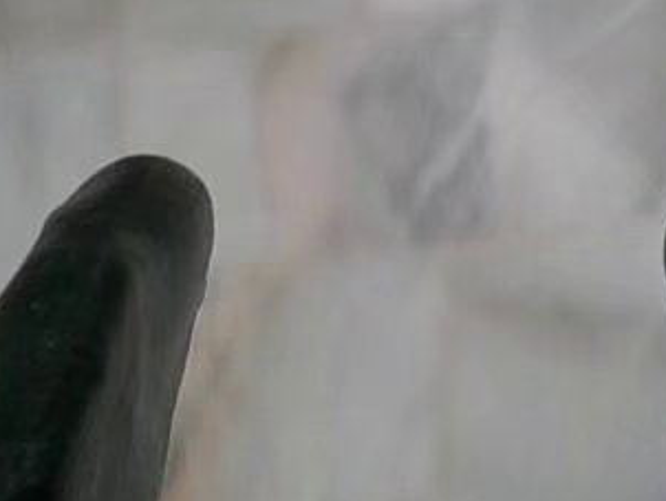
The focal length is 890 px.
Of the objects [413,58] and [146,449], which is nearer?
[146,449]

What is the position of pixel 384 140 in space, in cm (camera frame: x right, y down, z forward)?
(5.2, -10.6, 85.0)

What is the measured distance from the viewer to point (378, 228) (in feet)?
2.732

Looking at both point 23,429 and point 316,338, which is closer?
point 23,429

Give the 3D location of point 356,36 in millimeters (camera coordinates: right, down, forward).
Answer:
(25, -217, 884)

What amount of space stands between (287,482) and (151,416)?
75.1 centimetres

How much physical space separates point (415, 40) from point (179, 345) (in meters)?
0.812

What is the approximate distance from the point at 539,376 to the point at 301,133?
32.3 centimetres

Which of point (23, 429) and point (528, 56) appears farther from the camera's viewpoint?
point (528, 56)

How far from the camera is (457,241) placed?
2.671 feet

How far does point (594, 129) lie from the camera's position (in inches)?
31.77

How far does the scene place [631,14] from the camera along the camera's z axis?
2.708 ft

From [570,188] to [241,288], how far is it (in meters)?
0.321

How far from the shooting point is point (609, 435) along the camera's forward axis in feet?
2.502

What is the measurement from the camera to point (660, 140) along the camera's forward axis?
79.1 cm

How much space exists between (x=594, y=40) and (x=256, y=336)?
0.428 metres

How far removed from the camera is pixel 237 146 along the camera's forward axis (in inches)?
34.76

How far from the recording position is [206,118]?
35.37 inches

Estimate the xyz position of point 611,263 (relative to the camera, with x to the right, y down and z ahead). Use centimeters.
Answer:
(25.1, 1.3, 78.1)

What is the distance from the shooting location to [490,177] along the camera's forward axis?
819 mm

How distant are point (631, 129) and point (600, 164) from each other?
4.5 centimetres
